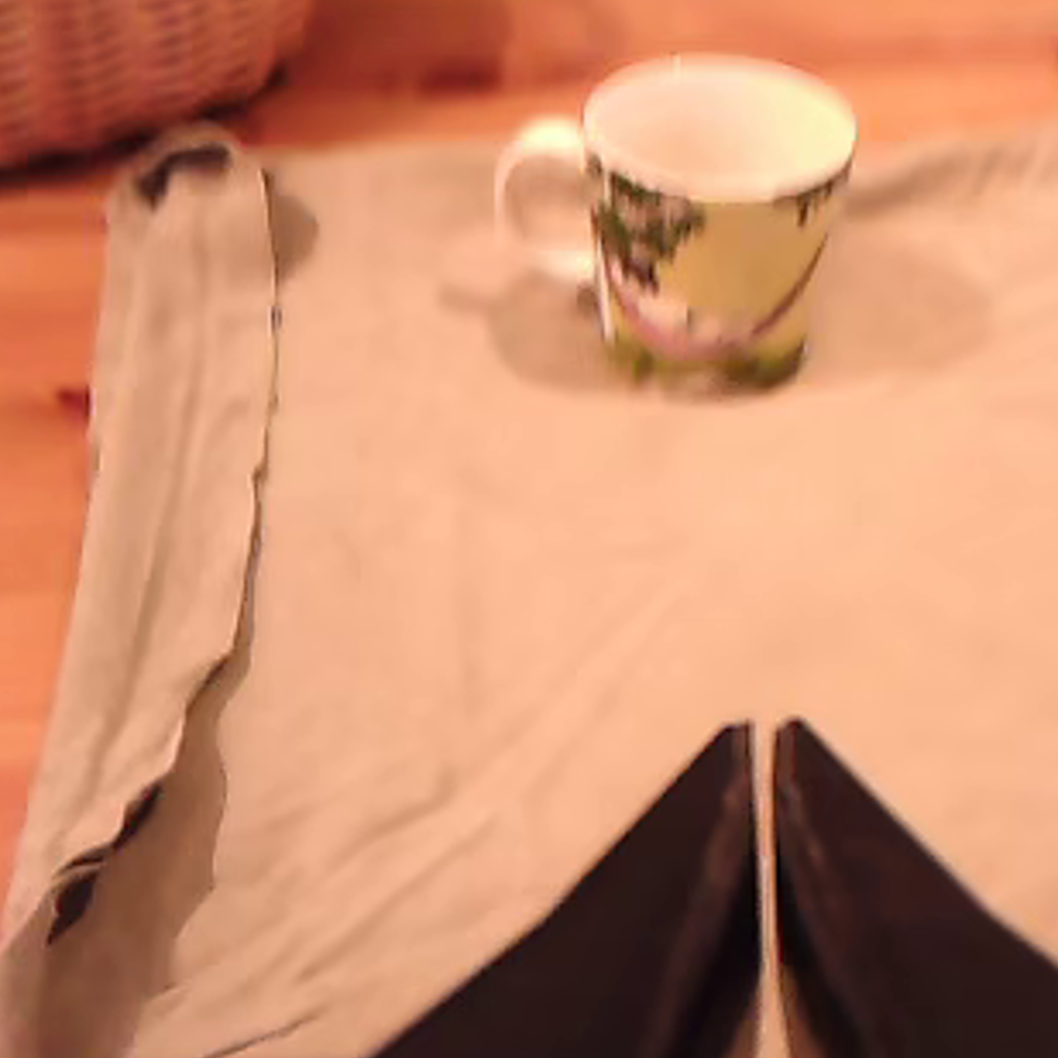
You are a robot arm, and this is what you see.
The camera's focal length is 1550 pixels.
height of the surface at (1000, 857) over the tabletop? roughly 0 millimetres
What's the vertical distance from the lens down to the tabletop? roughly 302 millimetres
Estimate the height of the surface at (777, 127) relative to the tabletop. roughly 68 millimetres
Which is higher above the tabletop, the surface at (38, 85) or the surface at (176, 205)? the surface at (38, 85)
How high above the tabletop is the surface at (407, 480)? roughly 0 millimetres
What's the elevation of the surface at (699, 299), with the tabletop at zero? roughly 42 millimetres
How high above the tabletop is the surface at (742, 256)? roughly 58 millimetres
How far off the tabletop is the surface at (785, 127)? roughly 69 millimetres
